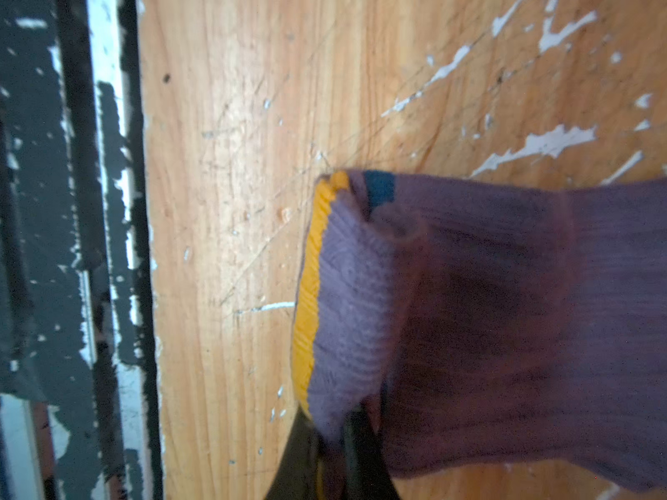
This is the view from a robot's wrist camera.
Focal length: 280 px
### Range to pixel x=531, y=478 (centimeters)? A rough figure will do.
11 cm

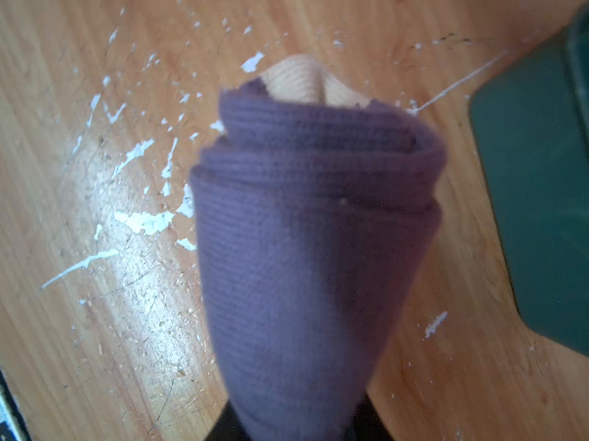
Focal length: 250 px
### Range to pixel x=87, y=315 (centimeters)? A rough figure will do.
17 cm

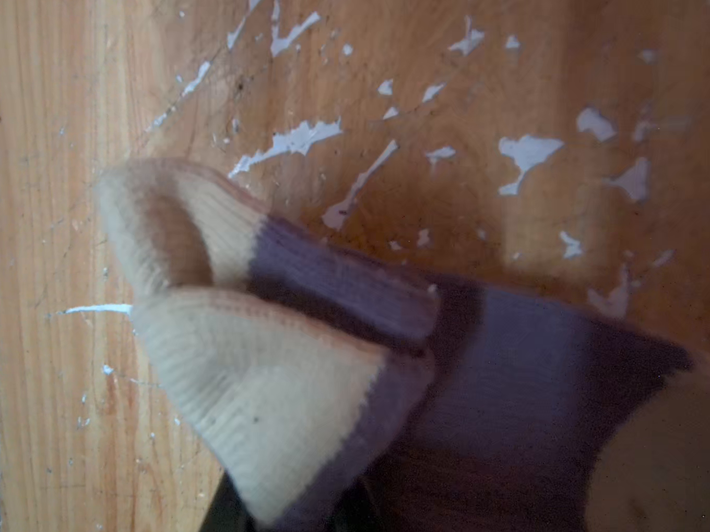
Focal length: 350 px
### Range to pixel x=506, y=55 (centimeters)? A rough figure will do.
10 cm

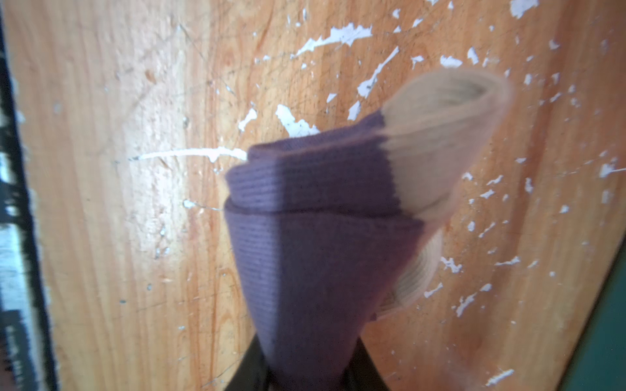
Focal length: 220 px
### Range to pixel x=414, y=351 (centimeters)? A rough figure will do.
15 cm

